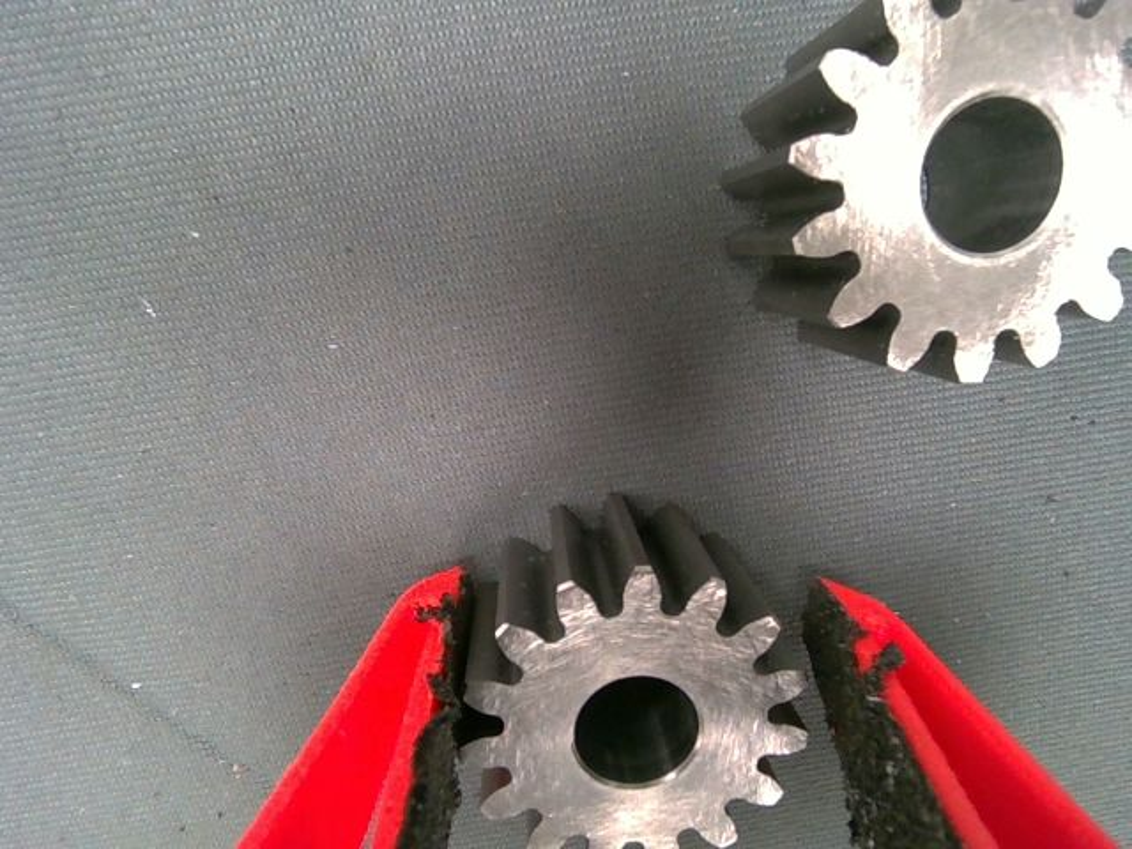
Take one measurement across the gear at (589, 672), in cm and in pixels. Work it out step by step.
True size ≈ 3.8 cm
Opposite edges: (467, 672), (798, 672)
Size in pixels = 798 − 467 = 331 px
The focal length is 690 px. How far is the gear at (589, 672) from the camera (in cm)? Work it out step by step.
Distance = focal length × true size ÷ size in pixels = 690 × 3.8 ÷ 331 = 7.9 cm
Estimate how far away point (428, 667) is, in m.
0.08
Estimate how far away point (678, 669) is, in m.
0.08
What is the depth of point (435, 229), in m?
0.09
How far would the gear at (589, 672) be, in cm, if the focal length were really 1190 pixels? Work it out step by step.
Distance = focal length × true size ÷ size in pixels = 1190 × 3.8 ÷ 331 = 13.7 cm
